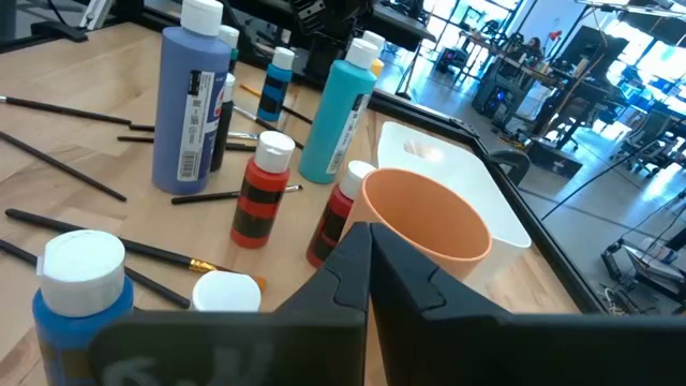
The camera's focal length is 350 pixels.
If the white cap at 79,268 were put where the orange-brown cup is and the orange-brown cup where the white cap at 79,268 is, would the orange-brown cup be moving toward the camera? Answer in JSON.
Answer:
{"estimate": "yes"}
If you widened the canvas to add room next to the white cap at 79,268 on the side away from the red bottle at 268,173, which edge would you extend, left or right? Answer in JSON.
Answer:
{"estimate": "left"}
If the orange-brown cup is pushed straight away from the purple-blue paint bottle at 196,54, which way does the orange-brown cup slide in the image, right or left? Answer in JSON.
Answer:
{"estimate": "right"}
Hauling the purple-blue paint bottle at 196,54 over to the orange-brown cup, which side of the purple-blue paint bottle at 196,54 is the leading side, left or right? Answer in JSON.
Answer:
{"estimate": "right"}
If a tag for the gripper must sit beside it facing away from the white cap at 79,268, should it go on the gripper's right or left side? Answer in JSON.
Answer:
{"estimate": "right"}
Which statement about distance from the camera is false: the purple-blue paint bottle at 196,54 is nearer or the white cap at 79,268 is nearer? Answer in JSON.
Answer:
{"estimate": "the purple-blue paint bottle is nearer"}
